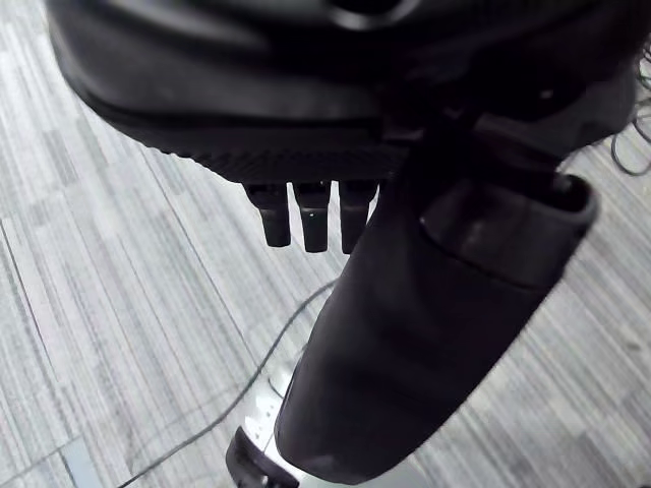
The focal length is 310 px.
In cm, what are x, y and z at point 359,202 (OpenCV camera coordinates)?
(0.7, -2.0, 11.3)

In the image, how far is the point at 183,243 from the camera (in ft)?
2.028

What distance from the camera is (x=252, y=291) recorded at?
1.953 feet

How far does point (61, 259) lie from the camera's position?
0.604 m

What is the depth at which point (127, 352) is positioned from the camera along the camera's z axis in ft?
1.829

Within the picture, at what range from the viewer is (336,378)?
0.079 m

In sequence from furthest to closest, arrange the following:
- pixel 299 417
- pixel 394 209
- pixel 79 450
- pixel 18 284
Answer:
pixel 18 284, pixel 79 450, pixel 299 417, pixel 394 209

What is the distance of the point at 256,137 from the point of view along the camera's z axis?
2.21 inches

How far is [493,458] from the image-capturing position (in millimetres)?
534

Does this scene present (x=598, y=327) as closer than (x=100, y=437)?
No

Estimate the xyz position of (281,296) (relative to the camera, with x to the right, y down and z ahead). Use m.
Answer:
(-0.114, 0.074, 0.594)

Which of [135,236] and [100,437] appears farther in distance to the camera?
[135,236]

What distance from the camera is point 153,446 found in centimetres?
51.9

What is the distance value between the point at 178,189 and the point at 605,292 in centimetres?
90.8

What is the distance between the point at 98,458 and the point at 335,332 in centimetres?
67.3

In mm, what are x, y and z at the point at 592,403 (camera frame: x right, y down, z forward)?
(463, 266, 566)

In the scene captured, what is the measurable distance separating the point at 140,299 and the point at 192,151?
0.635 metres

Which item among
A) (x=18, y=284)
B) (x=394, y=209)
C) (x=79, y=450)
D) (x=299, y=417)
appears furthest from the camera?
(x=18, y=284)

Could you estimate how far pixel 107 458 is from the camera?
0.513 metres

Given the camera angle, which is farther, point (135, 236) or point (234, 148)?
point (135, 236)

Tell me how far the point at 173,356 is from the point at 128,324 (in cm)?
10.6

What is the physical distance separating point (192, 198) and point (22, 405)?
1.538 ft

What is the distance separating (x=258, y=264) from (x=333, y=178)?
555mm
